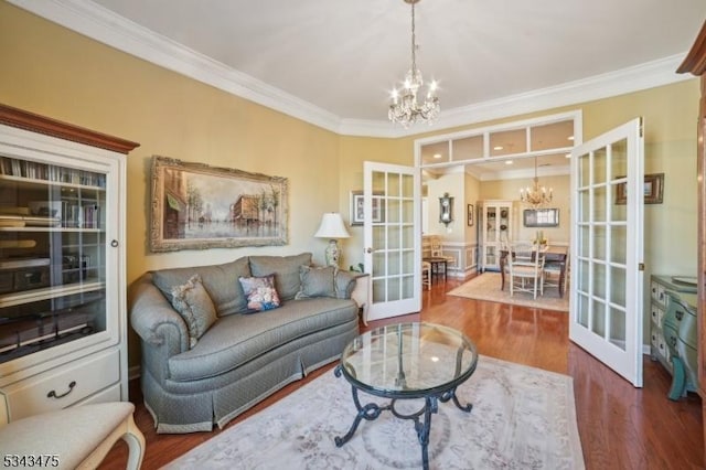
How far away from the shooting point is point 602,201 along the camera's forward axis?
2.85 metres

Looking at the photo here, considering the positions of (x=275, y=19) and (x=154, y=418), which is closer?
(x=154, y=418)

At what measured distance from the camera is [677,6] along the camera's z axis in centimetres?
213

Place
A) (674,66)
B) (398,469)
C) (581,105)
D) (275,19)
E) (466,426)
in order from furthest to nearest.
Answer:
(581,105) → (674,66) → (275,19) → (466,426) → (398,469)

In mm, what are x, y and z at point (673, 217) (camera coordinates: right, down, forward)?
(2946, -157, 2832)

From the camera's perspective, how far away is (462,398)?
2.19 m

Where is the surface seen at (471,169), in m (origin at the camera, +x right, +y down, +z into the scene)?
(3.09, -1.71, 8.02)

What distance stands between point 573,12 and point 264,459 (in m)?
3.52

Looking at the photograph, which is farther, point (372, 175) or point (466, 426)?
point (372, 175)

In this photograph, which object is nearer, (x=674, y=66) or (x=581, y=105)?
(x=674, y=66)

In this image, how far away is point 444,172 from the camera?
7.86 m

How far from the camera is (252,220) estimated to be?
10.8 feet

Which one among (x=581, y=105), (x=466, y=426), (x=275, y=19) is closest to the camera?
(x=466, y=426)

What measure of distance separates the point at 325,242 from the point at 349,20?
260 cm

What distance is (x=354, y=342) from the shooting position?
7.27 ft

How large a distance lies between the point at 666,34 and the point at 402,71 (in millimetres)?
2096

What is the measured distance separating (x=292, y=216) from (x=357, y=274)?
1078 millimetres

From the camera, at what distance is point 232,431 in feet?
6.08

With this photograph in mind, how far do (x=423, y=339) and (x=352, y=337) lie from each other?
823 mm

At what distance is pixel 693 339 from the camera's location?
78.7 inches

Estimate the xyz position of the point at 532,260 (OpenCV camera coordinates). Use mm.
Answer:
(3325, 481, 5715)

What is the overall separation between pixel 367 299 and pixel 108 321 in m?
2.60

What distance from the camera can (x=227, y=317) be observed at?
256 cm
